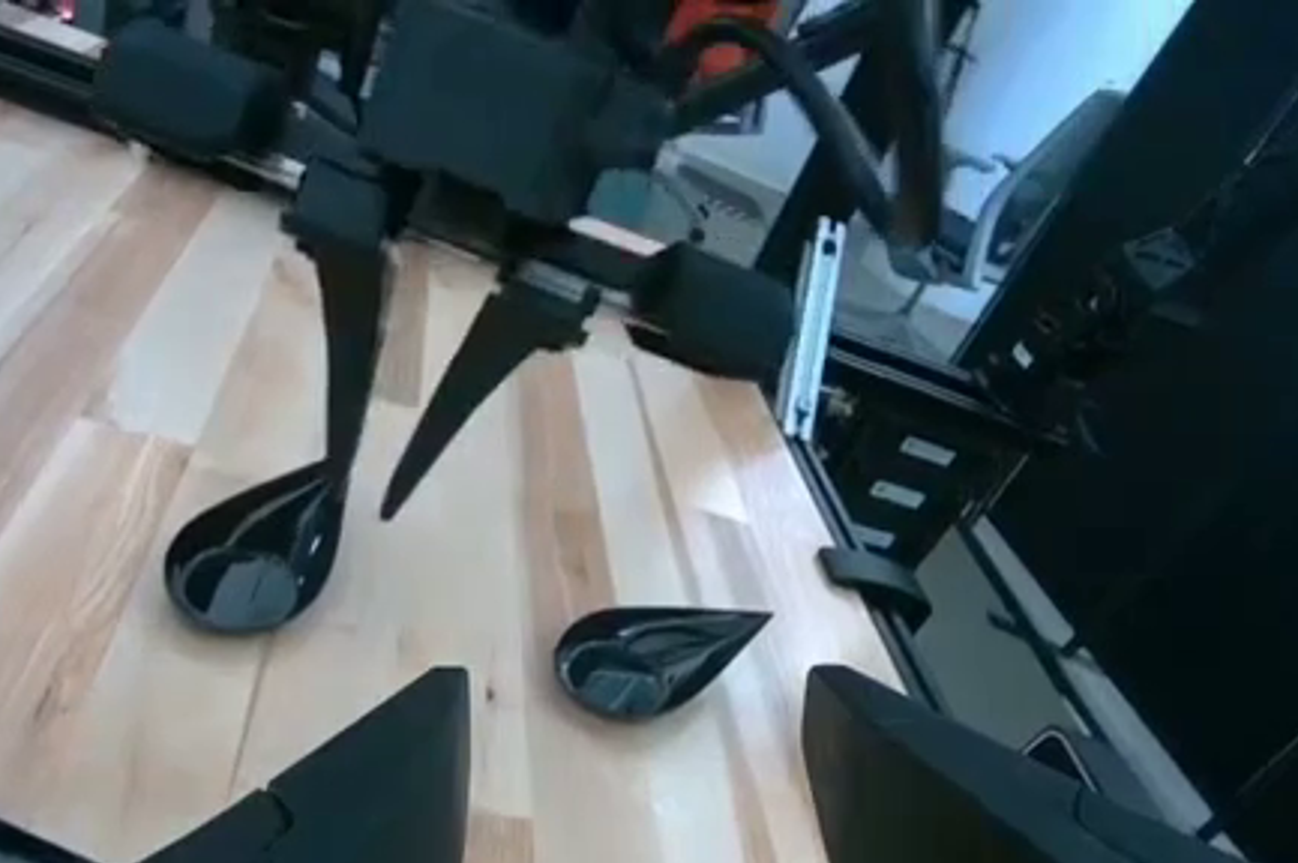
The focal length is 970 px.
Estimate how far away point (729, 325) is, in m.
0.260
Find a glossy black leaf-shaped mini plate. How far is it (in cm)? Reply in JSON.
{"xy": [640, 654], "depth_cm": 35.9}
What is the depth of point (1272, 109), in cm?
229.4
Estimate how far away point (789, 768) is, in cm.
36.3
